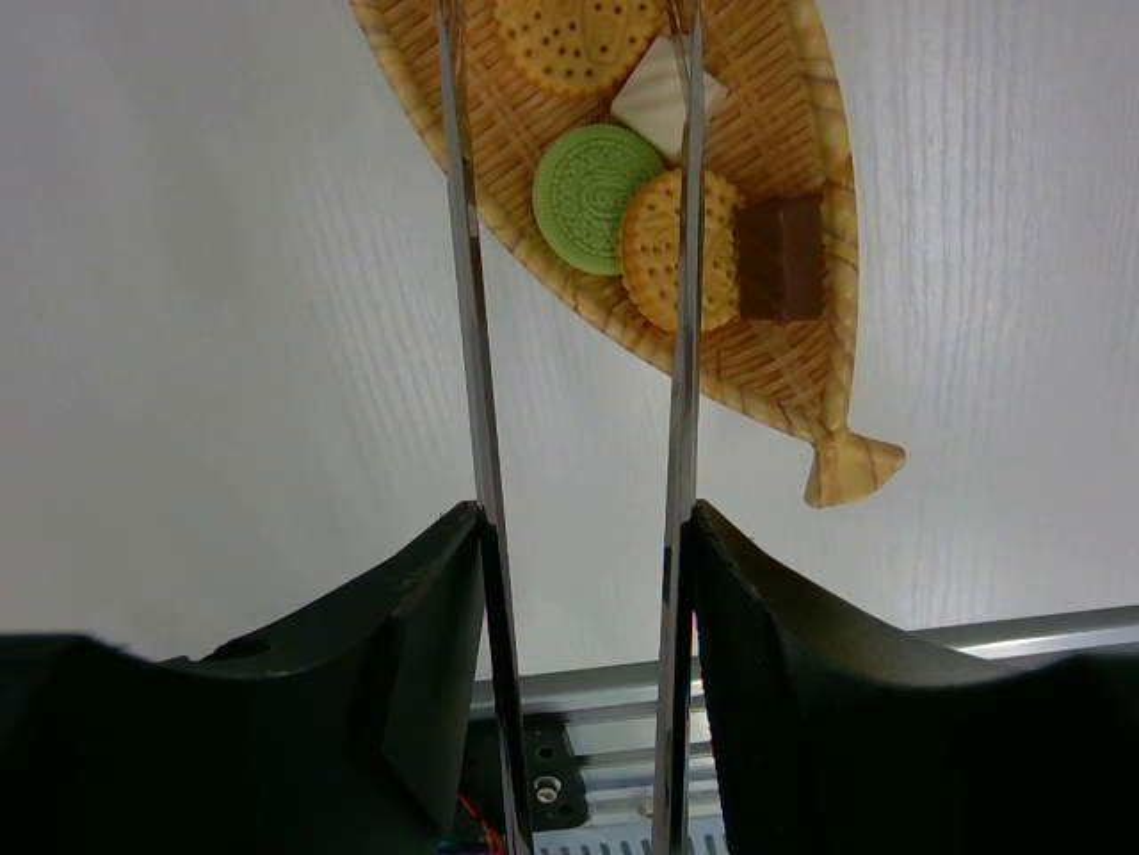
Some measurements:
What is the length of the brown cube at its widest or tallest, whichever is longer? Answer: About 0.035 m.
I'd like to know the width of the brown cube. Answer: Just about 0.024 m.
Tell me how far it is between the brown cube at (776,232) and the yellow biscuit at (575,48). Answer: I get 0.078 m.
